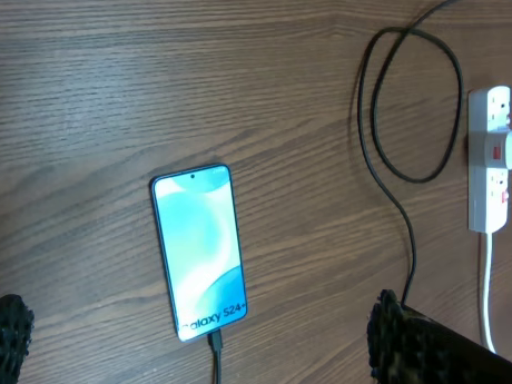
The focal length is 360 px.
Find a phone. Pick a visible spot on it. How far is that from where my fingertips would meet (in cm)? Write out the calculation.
Where the fingertips would meet: pixel (200, 315), depth ≈ 9.5 cm
Phone: pixel (193, 193), depth ≈ 31.8 cm
Ahead = object depth - fingertip depth = 31.8 - 9.5 = 22.3 cm
Right of the fingertips ≈ -0.9 cm
Down from the fingertips ≈ -2.9 cm
Straight-line distance = sqrt(ahead^2 + right^2 + down^2) = sqrt(22.3^2 + (-0.9)^2 + (-2.9)^2) = 22.5 cm
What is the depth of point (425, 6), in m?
0.430
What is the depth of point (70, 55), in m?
0.268
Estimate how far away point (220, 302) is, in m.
0.347
